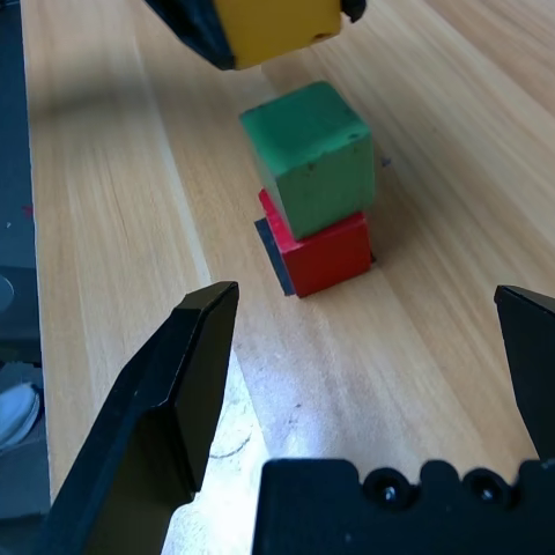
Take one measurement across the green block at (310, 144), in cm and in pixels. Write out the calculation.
Real size ≈ 5.5 cm
Opposite edges: (289, 93), (342, 218)
Size in pixels = √((342 − 289)² + (218 − 93)²) = 136 px
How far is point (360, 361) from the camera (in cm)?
20.3
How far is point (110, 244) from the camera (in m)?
0.257
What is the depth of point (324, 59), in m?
0.327
